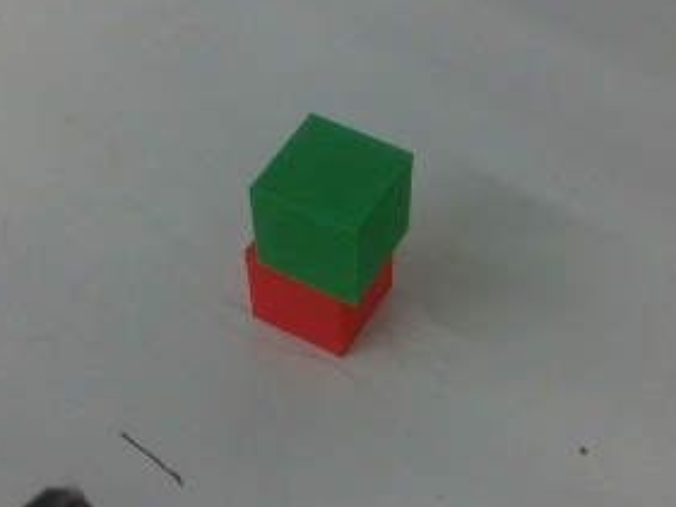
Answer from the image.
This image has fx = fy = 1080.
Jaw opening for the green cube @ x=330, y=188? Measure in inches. The breadth of the green cube @ x=330, y=188 is about 2.6 inches.
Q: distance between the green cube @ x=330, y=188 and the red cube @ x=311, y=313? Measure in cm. The 3D distance between the green cube @ x=330, y=188 and the red cube @ x=311, y=313 comes to 7.5 centimeters.
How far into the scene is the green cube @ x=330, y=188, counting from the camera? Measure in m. Relative to the camera, the green cube @ x=330, y=188 sits at a depth of 0.443 meters.
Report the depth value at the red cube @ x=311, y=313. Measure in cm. From where the picture was taken, the red cube @ x=311, y=313 is about 49.5 centimeters away.
